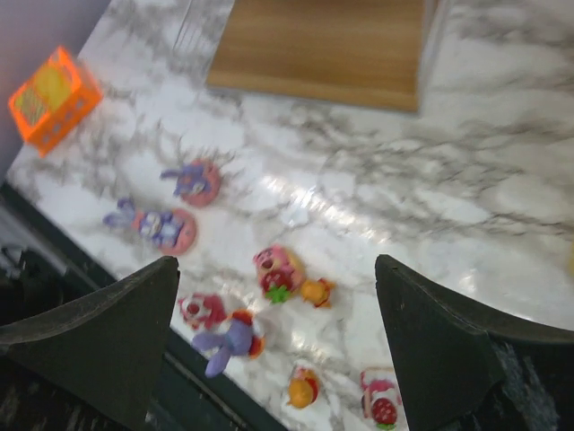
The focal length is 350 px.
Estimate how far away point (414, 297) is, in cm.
10.1
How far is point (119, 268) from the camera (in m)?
0.489
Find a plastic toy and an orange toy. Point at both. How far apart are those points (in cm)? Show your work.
Plastic toy: at (172, 229), depth ≈ 44.3 cm
Orange toy: at (63, 93), depth ≈ 54.0 cm
Gap in the image plane ≈ 29.0 cm
Depth gap = 54.0 − 44.3 = 9.7 cm
Distance = √(gap in the image plane² + depth gap²) = √(29.0² + 9.7²) = 30.6 cm
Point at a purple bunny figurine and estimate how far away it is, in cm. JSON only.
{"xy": [239, 341], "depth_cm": 33.6}
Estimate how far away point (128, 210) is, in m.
0.496
